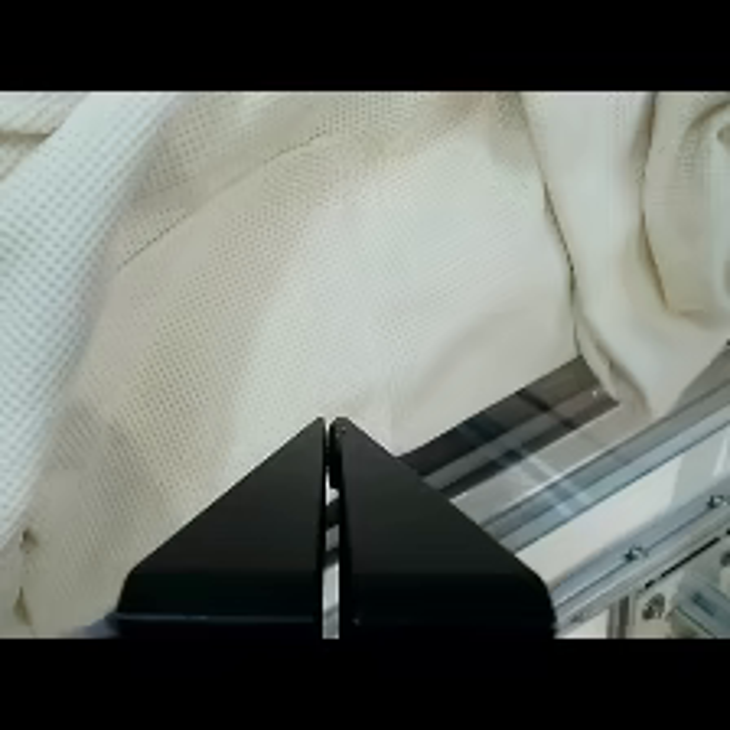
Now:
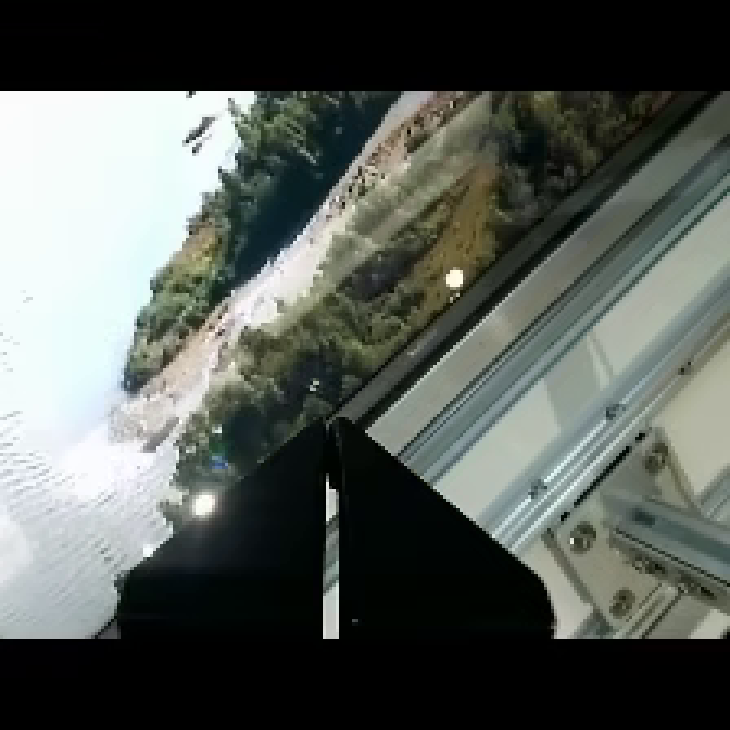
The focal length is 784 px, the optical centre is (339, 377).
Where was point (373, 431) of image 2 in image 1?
[540, 458]
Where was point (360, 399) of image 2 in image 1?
[544, 425]
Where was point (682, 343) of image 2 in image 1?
out of view
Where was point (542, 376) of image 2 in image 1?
[681, 451]
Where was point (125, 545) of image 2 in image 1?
hidden
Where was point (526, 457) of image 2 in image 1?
[637, 520]
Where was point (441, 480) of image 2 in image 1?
[572, 521]
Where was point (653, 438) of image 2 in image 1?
out of view
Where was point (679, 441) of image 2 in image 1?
out of view
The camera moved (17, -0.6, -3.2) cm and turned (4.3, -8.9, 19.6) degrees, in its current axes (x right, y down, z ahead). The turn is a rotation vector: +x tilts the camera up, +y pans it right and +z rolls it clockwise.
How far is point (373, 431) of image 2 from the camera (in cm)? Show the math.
Same point in image 1: (540, 458)
Lens distortion: small
With the camera's turn undone = (540, 458) rotated by (-4.3, 8.9, -19.6) degrees = (703, 425)
Shift in x = 703 - 373 = 330 px
Pixels from centre = 703 - 339 = 364 px
Depth = (focal length × move right - pixels from centre × move ahead) / shift = (784 × 17 - 364 × (-3.2)) / 330 = (13328 - (-1164.8)) / 330 = 14492.8 / 330 = 43.9 cm
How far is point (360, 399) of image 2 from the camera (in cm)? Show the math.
Same point in image 1: (544, 425)
Lens distortion: small
With the camera's turn undone = (544, 425) rotated by (-4.3, 8.9, -19.6) degrees = (695, 390)
Shift in x = 695 - 360 = 335 px
Pixels from centre = 695 - 339 = 356 px
Depth = (focal length × move right - pixels from centre × move ahead) / shift = (784 × 17 - 356 × (-3.2)) / 335 = (13328 - (-1139.2)) / 335 = 14467.2 / 335 = 43.2 cm
